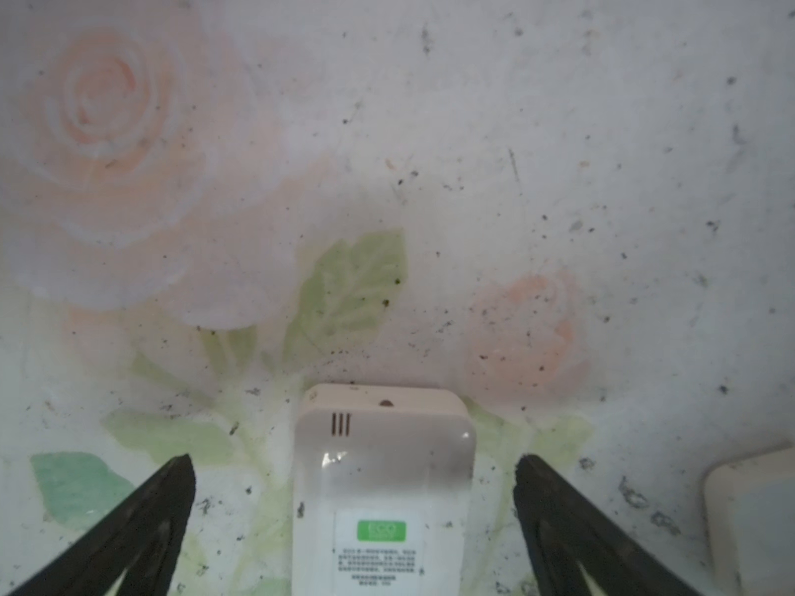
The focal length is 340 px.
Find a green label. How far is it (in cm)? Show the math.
Pixel: (376, 530)
Edges: (357, 530), (406, 531)
Apparent size = √((406 − 357)² + (531 − 530)²) = 49 px
Real size ≈ 1.5 cm
Depth = focal length × real size ÷ apparent size = 340 × 1.5 ÷ 49 = 10.4 cm
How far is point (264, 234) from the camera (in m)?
0.11
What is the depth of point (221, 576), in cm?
12.4
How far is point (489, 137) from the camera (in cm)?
10.3
